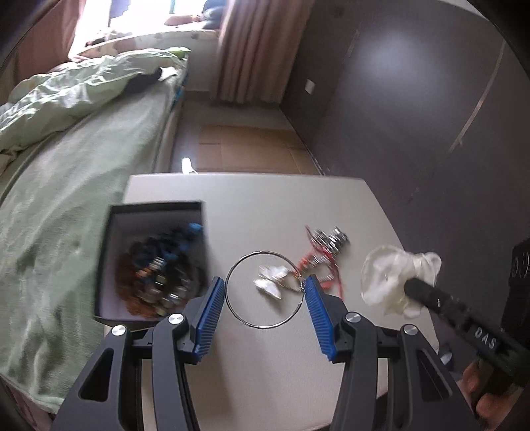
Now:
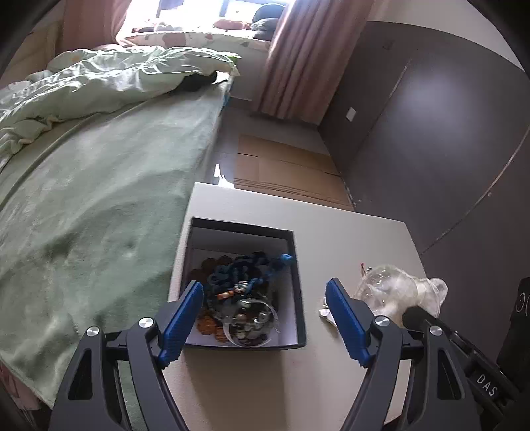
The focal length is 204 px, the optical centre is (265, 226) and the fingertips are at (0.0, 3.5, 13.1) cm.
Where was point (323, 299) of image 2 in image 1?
[259, 270]
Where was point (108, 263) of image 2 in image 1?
[61, 263]
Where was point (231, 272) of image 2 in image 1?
[150, 251]
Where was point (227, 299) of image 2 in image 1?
[147, 278]
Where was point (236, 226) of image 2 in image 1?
[151, 206]
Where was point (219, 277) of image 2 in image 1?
[141, 258]
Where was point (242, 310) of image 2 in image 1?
[159, 286]
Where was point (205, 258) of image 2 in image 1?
[132, 242]
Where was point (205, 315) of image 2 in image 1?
[130, 295]
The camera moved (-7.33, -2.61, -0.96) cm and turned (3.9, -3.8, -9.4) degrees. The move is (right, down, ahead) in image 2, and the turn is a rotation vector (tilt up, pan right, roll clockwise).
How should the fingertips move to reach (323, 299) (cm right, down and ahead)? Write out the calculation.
In image 1: (259, 270)
Lens distortion: too large to triangulate
Depth: about 23.9 cm
Right of the camera: about 7.4 cm
Down from the camera: about 9.2 cm
Offset = (right, down, depth) - fingertips = (7.4, 9.2, 23.9) - (0.0, 3.5, 13.1) = (7.4, 5.7, 10.8) cm
Between the fingers? no
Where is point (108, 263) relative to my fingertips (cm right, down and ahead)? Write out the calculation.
In image 1: (61, 263)
Lens distortion: too large to triangulate
Depth: about 18.2 cm
Right of the camera: about -18.2 cm
Down from the camera: about 4.2 cm
Offset = (right, down, depth) - fingertips = (-18.2, 4.2, 18.2) - (0.0, 3.5, 13.1) = (-18.2, 0.7, 5.1) cm
Between the fingers? no
